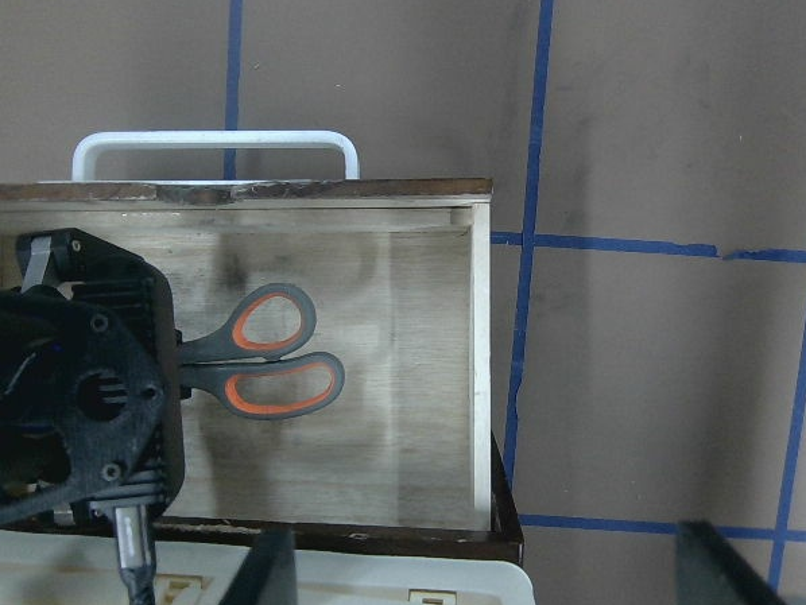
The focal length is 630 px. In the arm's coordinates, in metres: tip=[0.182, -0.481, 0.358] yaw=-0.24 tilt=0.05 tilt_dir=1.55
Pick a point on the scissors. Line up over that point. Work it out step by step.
Scissors: pixel (205, 368)
Where the gripper would land: (458, 375)
Error right in the image ≈ -0.141 m
Error up in the image ≈ 0.016 m
Image right, in the arm's axes = (cos(yaw), sin(yaw)) = (cos(-0.24), sin(-0.24)) = (0.971, -0.238)
Image up, in the arm's axes = (-sin(yaw), cos(yaw)) = (0.238, 0.971)
Move = error right * image right + error up * image up = -0.141 * (0.971, -0.238) + 0.016 * (0.238, 0.971) = (-0.133, 0.049) m
Goal = tip + move = (0.182, -0.481) + (-0.133, 0.049) = (0.049, -0.432) m
Length of the move = sqrt((-0.133)^2 + 0.049^2) = 0.142 m
Lined up already (within 0.02 m)? 0.142 >= 0.02, so no
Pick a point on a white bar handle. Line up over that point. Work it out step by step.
White bar handle: pixel (95, 146)
Where the gripper would land: (458, 375)
Error right in the image ≈ -0.211 m
Error up in the image ≈ 0.145 m
Image right, in the arm's axes = (cos(yaw), sin(yaw)) = (cos(-0.24), sin(-0.24)) = (0.971, -0.238)
Image up, in the arm's axes = (-sin(yaw), cos(yaw)) = (0.238, 0.971)
Move = error right * image right + error up * image up = -0.211 * (0.971, -0.238) + 0.145 * (0.238, 0.971) = (-0.170, 0.191) m
Goal = tip + move = (0.182, -0.481) + (-0.170, 0.191) = (0.012, -0.290) m
Length of the move = sqrt((-0.170)^2 + 0.191^2) = 0.256 m
Lined up already (within 0.02 m)? 0.256 >= 0.02, so no
